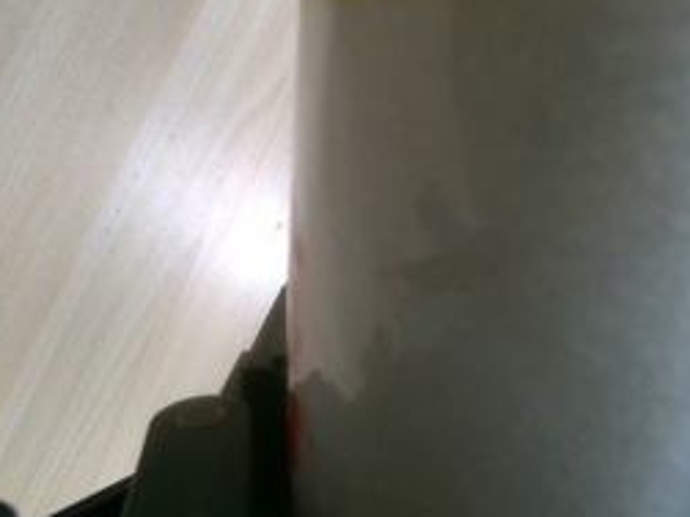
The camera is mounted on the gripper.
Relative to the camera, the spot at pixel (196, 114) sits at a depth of 25.8 centimeters.
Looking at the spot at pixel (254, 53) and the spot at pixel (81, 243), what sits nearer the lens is the spot at pixel (81, 243).
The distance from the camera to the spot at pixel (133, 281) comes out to 25.4 centimeters.
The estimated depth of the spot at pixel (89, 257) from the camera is 23.0 centimeters.
